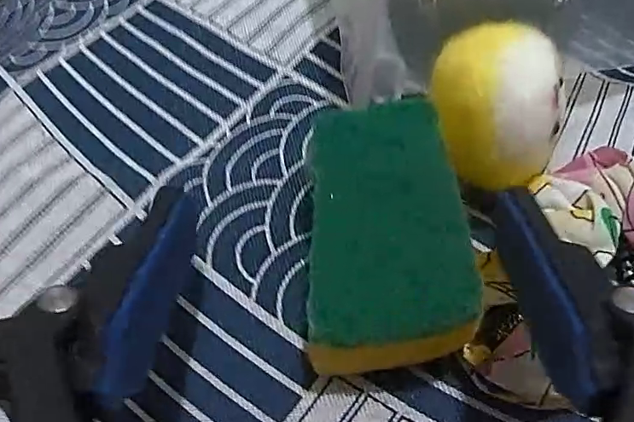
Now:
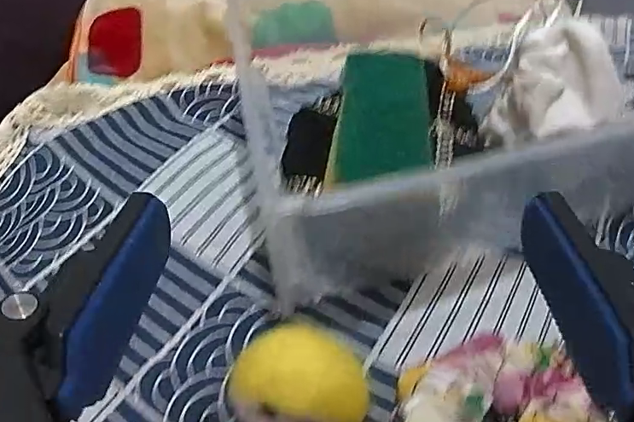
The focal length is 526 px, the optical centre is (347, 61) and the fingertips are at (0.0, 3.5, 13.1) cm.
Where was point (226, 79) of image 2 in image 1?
out of view
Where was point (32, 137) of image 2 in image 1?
out of view
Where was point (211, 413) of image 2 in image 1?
[254, 235]
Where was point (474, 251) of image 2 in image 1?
[574, 67]
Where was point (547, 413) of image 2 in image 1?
out of view
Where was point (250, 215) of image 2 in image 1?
[313, 4]
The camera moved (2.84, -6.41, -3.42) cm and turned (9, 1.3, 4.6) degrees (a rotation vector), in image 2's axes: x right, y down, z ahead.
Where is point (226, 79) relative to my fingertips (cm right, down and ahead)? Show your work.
Same point in image 1: out of view, so can't triangulate
Estimated depth ≈ 35.0 cm
Right of the camera = (x - centre x) * depth / focal length = (226 - 347) * 35.0 / 526 = -8.1 cm
Down from the camera = (y - centre y) * depth / focal length = (79 - 61) * 35.0 / 526 = 1.2 cm
From the fingertips = (right, down, depth) - fingertips = (-8.1, 1.2, 35.0) - (0.0, 3.5, 13.1) = (-8.1, -2.3, 21.9) cm
Would closing now pinch that exact spot? no
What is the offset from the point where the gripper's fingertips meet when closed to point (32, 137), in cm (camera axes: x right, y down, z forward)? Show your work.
Same point in image 1: out of view, so can't triangulate
Estimated depth ≈ 29.3 cm
Right of the camera ≈ -20.3 cm
Down from the camera ≈ 4.9 cm
From the fingertips = (right, down, depth) - fingertips = (-20.3, 4.9, 29.3) - (0.0, 3.5, 13.1) = (-20.3, 1.4, 16.2) cm
Would closing now pinch that exact spot? no
